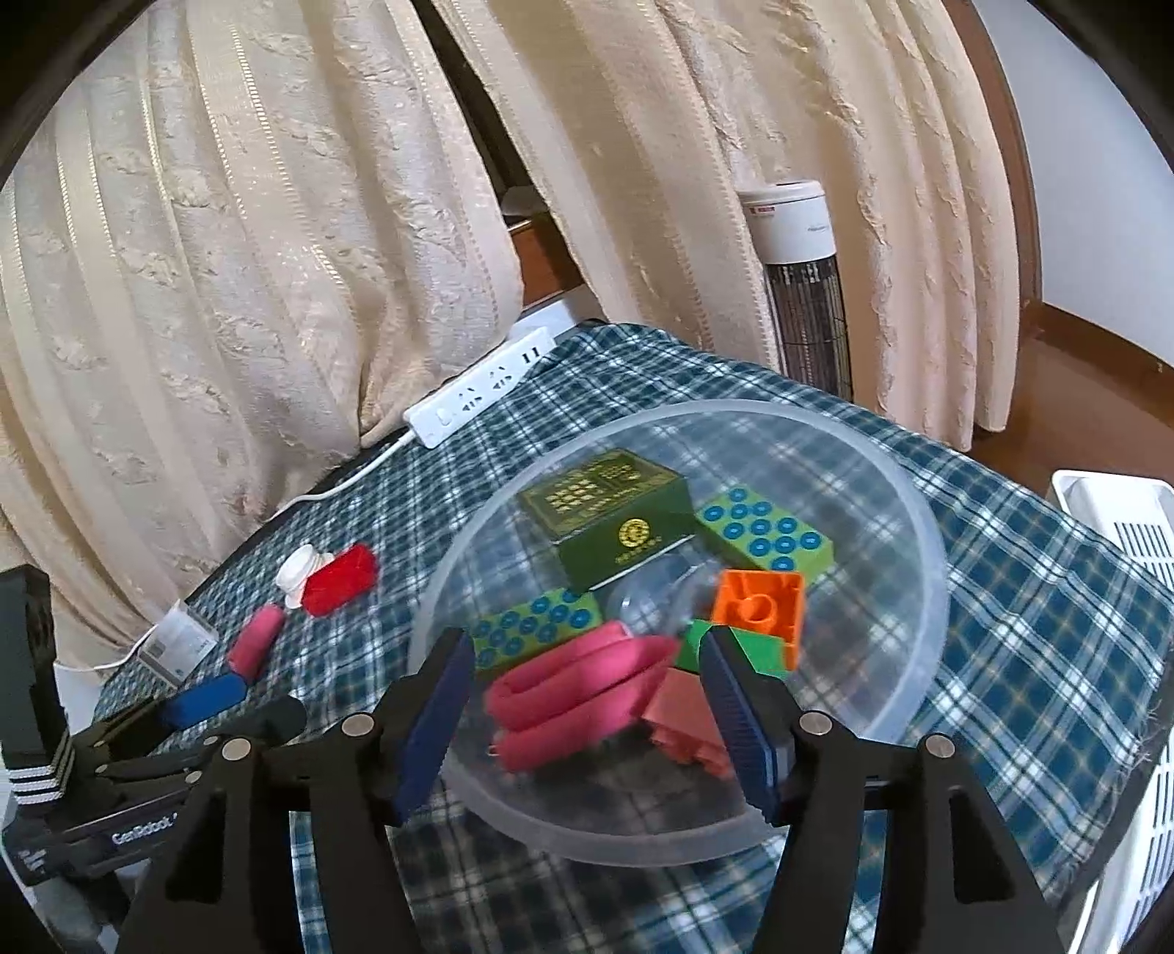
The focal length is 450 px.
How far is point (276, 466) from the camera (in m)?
0.470
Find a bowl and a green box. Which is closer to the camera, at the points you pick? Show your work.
Bowl: pixel (617, 803), depth ≈ 13.7 cm
Green box: pixel (617, 508), depth ≈ 18.8 cm
Depths: 13.7 < 18.8
Closer: bowl
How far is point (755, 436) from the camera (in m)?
0.246
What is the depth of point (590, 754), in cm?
15.5
